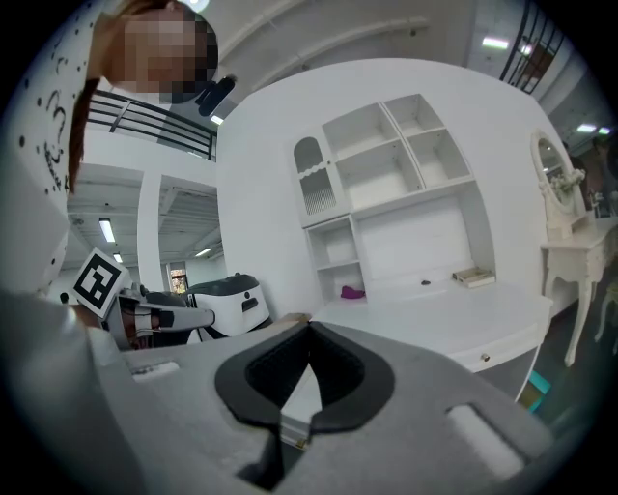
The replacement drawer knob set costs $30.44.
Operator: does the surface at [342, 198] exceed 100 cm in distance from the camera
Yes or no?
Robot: no
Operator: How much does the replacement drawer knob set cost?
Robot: The replacement drawer knob set costs $30.44.
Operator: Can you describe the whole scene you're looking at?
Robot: A white desk with a built-in hutch of open compartments stands against a white wall, with a few small items on it. A person leans in at the upper left, near a second device carrying a square marker, and an ornate white vanity with a mirror stands on the right. Your dark gripper jaws are in the foreground, in a large indoor space with ceiling lights.
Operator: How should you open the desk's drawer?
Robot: Grip its small knob and pull gently.
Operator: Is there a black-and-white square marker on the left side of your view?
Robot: Yes, there is.
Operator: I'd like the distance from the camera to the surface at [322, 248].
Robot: around 97.4 cm
